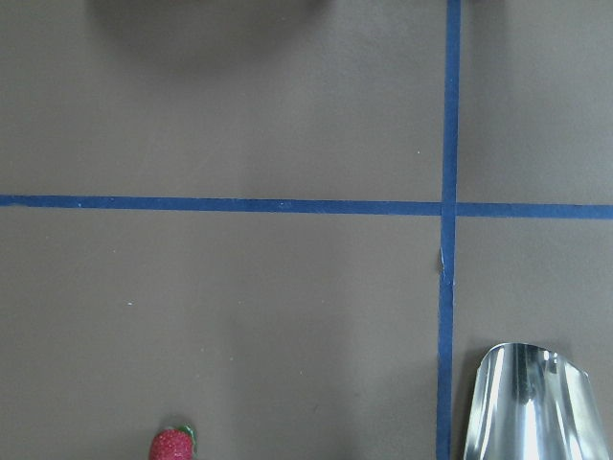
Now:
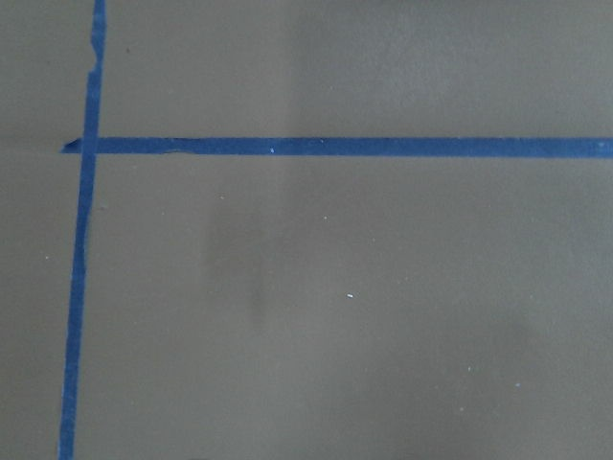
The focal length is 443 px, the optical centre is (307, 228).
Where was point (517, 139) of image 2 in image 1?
[233, 200]
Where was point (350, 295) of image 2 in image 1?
[129, 303]
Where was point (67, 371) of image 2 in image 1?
out of view
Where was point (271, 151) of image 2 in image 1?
[79, 205]
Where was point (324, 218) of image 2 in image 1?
[113, 251]
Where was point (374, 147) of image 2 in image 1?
[145, 203]
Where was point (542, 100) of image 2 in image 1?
[248, 174]
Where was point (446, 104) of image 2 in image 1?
[190, 176]
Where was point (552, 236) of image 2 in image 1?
[253, 263]
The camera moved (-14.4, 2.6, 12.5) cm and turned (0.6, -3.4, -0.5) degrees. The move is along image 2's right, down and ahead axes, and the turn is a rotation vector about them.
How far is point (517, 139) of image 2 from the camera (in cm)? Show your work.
Same point in image 1: (233, 200)
Lens distortion: small
Corrected for the turn = (233, 200) rotated by (-0.6, 3.4, 0.5) degrees = (260, 204)
Shift in x = 260 - 517 = -257 px
Pixels from centre = 260 - 307 = -47 px
Depth = (focal length * move right - pixels from centre * move ahead) / shift = (443 * (-14.4) - (-47) * 12.5) / (-257) = (-6379.2 - (-587.5)) / (-257) = -5791.7 / (-257) = 22.5 cm
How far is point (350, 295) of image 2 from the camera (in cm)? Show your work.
Same point in image 1: (129, 303)
Lens distortion: small
Corrected for the turn = (129, 303) rotated by (-0.6, 3.4, 0.5) degrees = (158, 305)
Shift in x = 158 - 350 = -192 px
Pixels from centre = 158 - 307 = -149 px
Depth = (focal length * move right - pixels from centre * move ahead) / shift = (443 * (-14.4) - (-149) * 12.5) / (-192) = (-6379.2 - (-1862.5)) / (-192) = -4516.7 / (-192) = 23.5 cm
